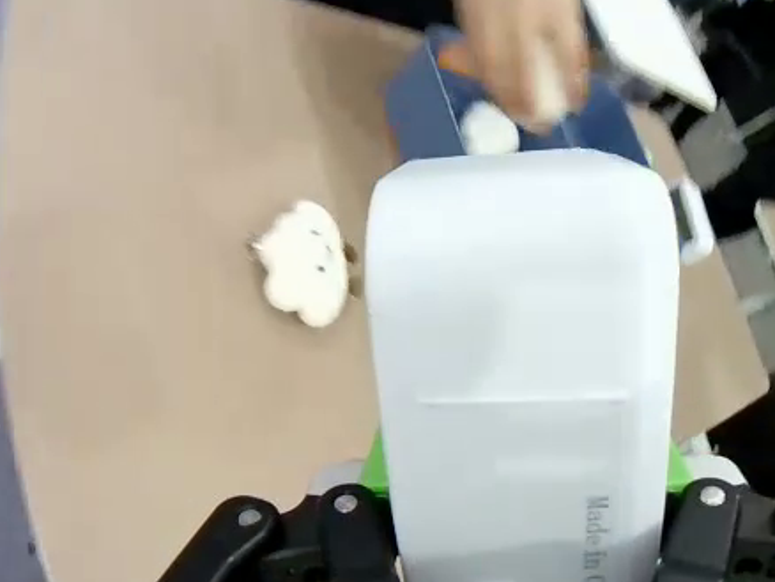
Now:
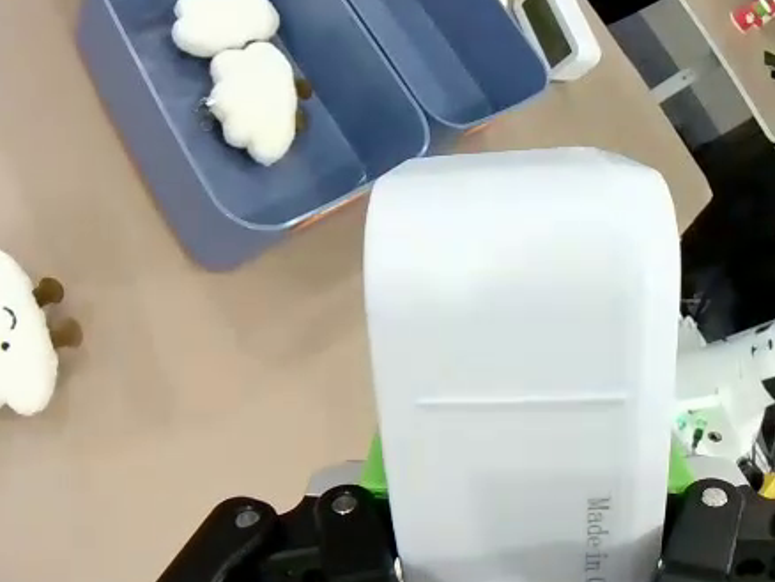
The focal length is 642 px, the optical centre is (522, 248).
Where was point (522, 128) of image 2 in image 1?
hidden
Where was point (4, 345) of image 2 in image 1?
[320, 268]
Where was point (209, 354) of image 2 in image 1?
hidden
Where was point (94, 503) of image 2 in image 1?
[327, 411]
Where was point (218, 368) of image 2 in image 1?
hidden
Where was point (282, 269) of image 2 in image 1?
hidden
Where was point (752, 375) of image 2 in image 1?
out of view
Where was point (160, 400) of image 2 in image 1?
hidden
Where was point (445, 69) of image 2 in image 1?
hidden
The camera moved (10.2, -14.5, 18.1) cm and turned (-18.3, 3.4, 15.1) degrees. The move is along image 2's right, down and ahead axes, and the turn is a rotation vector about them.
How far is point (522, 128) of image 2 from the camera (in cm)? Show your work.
In image 1: hidden, so can't triangulate
Depth by eye ≈ 74.0 cm
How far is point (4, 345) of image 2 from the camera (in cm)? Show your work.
In image 1: (320, 268)
Lens distortion: too large to triangulate
Depth by eye ≈ 28.0 cm
